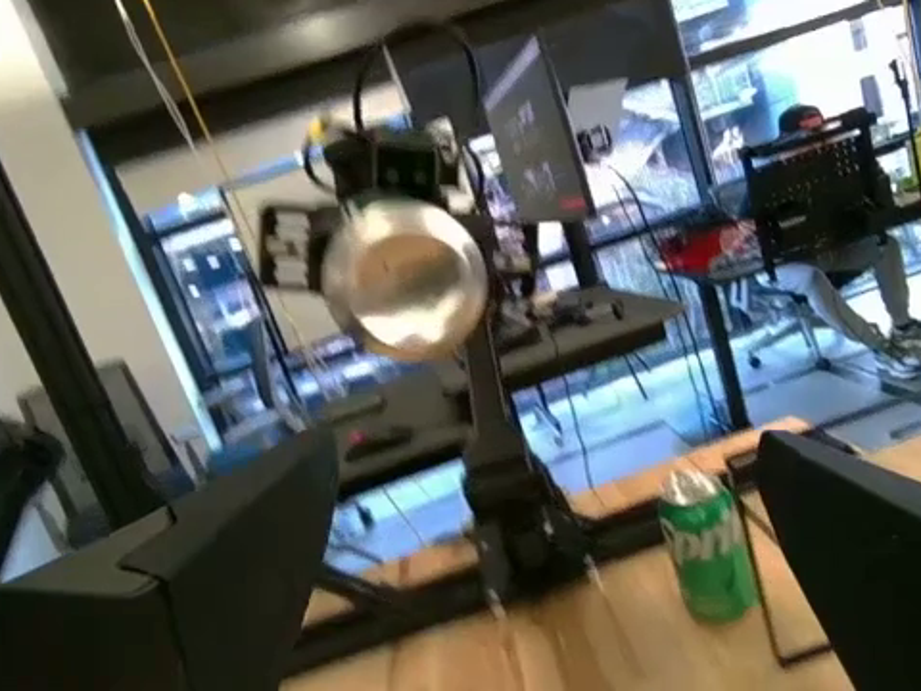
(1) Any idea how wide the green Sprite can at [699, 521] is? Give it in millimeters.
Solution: 64mm
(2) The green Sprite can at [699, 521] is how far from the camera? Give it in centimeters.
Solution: 51.2cm
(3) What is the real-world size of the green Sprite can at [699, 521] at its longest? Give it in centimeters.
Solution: 13.3cm
